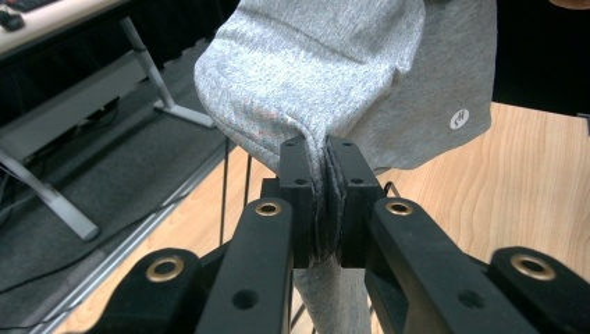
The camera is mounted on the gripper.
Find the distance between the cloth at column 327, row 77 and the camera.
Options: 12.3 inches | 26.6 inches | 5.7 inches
5.7 inches
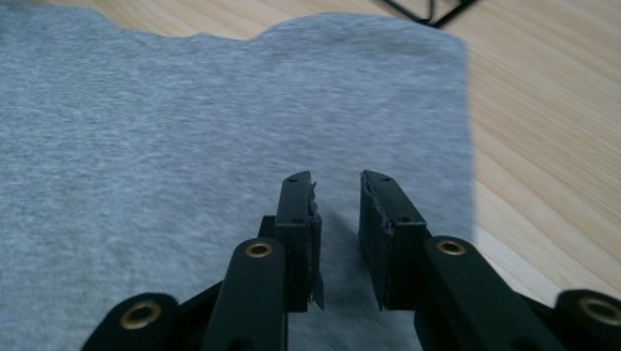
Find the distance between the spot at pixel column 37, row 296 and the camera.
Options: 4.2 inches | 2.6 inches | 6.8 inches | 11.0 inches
4.2 inches
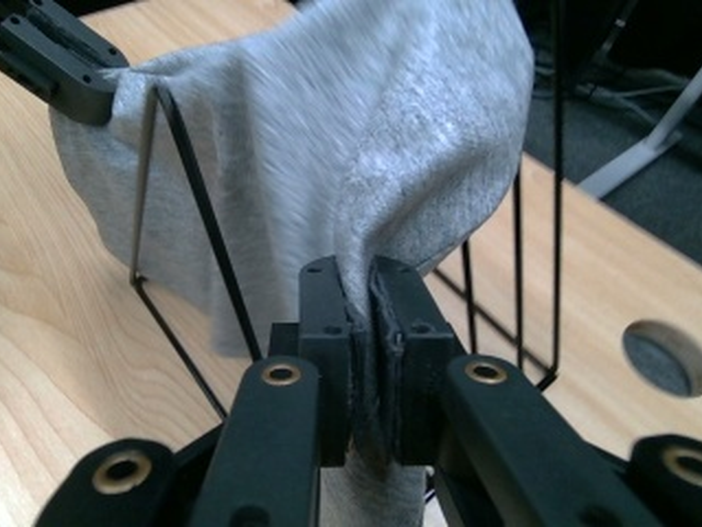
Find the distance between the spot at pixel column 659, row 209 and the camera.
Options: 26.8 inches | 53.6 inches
53.6 inches
